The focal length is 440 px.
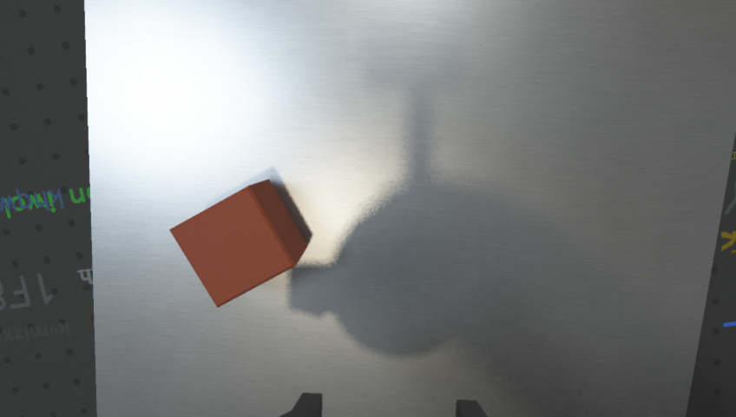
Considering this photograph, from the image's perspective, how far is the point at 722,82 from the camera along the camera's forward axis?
0.240 m

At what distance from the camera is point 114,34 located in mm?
238

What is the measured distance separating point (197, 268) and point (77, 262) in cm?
9.9

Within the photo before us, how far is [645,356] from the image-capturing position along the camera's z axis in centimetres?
26.3

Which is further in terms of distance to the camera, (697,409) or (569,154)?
(697,409)

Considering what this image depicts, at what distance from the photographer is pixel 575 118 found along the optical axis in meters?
0.243

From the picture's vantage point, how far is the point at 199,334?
26.2 cm

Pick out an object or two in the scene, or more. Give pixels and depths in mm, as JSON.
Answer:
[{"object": "cube", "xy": [240, 241], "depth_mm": 208}]

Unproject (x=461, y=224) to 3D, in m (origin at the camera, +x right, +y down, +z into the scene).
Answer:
(0.054, 0.009, 0.252)

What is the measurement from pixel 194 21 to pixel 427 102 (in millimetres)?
134

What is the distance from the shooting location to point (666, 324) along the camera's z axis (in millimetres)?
260

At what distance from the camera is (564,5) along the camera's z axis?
0.235 m

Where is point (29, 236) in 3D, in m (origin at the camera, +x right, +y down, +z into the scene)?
(-0.197, 0.016, 0.254)

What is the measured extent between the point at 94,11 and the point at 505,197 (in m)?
0.248

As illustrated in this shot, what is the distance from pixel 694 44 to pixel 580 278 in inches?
5.58

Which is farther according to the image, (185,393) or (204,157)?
(185,393)

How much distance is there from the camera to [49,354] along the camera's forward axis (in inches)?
10.39
